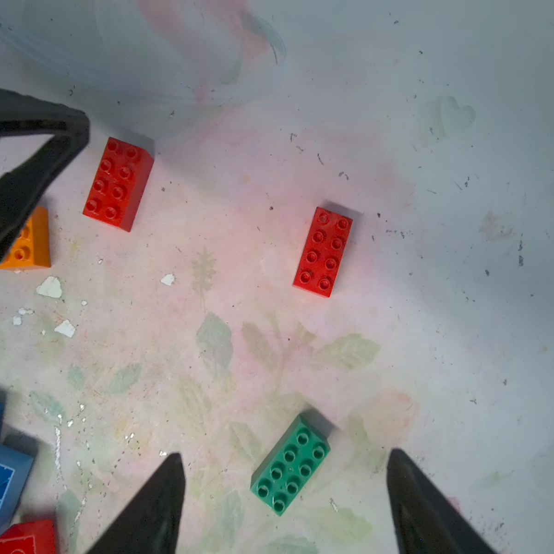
Q1. Should the jaws be shifted right to match up with the green brick at pixel column 298, row 453? Answer yes or no.
A1. yes

Q2. Gripper needs to face the red studded plastic brick at pixel column 329, row 229. What's the shift across and up/down? Report lengths in inches.
A2. Move the gripper 1.6 inches to the right and 0.5 inches up.

Q3. How far laterally do the gripper fingers have to travel to be aligned with the red lego at pixel column 28, row 537? Report lengths in inches.
A3. 7.6 inches to the left to line up with the red lego at pixel column 28, row 537.

Q4. if the hand moves 3 inches straight ahead, does it still fall short of the red studded plastic brick at pixel column 329, row 229
Answer yes or no.
A4. yes

Q5. gripper pushed 2 inches where it points... still short of the green brick at pixel column 298, row 453? Answer yes or no.
A5. yes

Q6. After a 4 inches push forward along its pointing axis, is the end effector still shy of the red lego at pixel column 28, row 537? Answer yes or no.
A6. no

